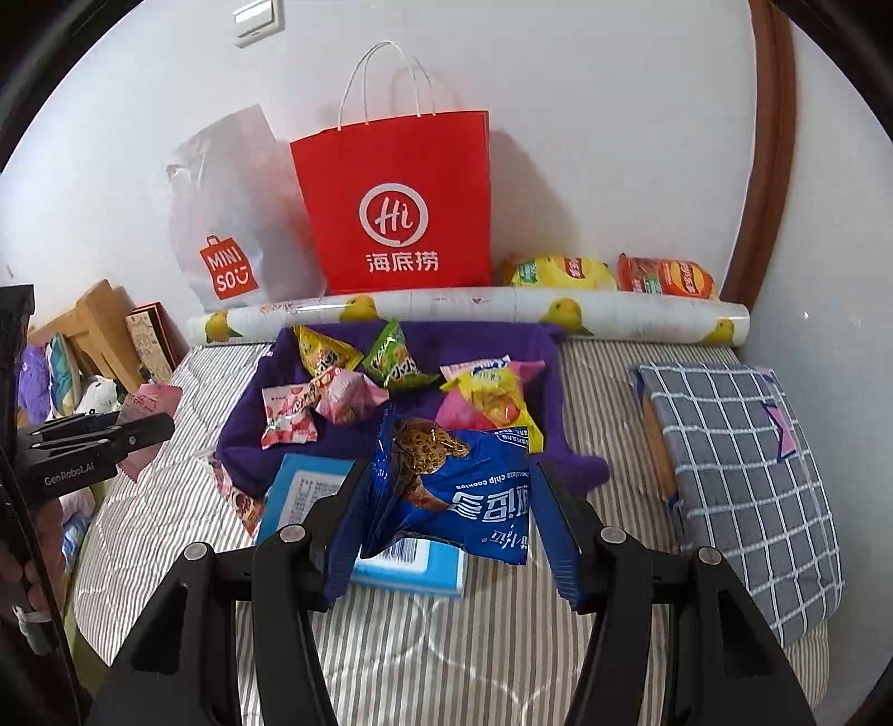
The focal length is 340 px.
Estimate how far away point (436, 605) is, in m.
0.22
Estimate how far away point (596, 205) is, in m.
0.44
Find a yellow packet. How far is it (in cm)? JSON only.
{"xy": [494, 391], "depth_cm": 29.2}
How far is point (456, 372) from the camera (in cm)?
37.5
